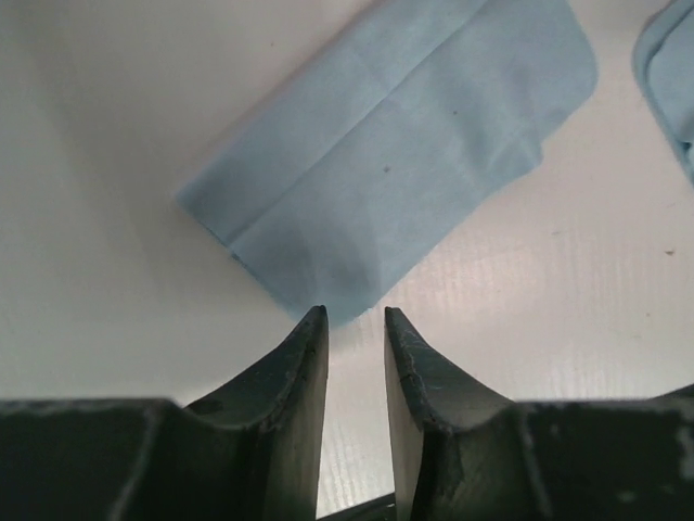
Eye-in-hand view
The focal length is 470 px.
How much depth separates the spot at (214,163) from the spot at (653,76)? Measure in mm. No need to be exact.
Answer:
23 millimeters
How much depth separates the spot at (283,66) from the spot at (631,182)? Measure in mm. No need to be exact.
Answer:
36 millimeters
is the spot at (29,232) further away than 230 millimeters from cam
Answer yes or no.
Answer:
no
Estimate how far from the lens the spot at (141,232) is. Measure in mm. No need to be exact.
Answer:
139 millimeters
Please verify whether the lens is less than 100 millimeters from the spot at (248,111). Answer yes or no.
Answer:
no
